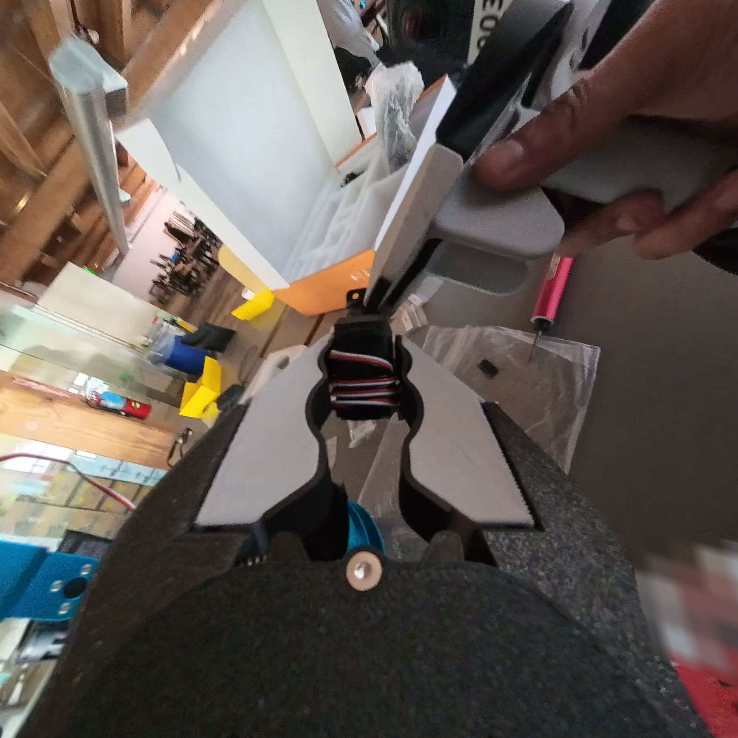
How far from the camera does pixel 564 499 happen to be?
0.221ft

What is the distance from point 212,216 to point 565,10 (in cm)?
41.7

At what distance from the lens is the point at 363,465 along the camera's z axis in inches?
13.75

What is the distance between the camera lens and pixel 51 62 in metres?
2.83

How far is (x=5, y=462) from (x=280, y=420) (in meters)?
4.60

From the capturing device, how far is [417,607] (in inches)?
1.87

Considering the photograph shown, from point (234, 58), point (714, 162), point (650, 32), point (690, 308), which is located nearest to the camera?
point (650, 32)

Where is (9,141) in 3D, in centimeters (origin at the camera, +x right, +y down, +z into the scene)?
(-429.4, -270.5, 371.0)

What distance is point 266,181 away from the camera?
52.5cm

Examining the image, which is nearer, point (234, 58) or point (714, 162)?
point (714, 162)

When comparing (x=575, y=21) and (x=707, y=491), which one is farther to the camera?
(x=707, y=491)

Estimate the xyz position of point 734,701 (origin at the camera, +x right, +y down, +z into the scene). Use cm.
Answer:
(15.9, 14.5, 13.7)

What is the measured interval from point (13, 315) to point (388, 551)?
660.9 cm

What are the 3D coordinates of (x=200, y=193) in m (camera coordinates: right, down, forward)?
(-0.200, -0.207, 0.369)

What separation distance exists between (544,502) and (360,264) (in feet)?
1.24

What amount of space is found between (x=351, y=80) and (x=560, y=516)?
1.96 m

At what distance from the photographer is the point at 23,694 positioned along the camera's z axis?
330.8 cm

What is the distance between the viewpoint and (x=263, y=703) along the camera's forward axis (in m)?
0.04

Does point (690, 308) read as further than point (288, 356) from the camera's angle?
No

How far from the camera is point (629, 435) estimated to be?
7.97 inches

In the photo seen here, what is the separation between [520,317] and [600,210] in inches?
6.72

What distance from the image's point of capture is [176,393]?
180.40 inches

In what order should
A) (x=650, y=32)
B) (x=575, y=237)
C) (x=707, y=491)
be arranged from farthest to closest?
(x=707, y=491) > (x=575, y=237) > (x=650, y=32)
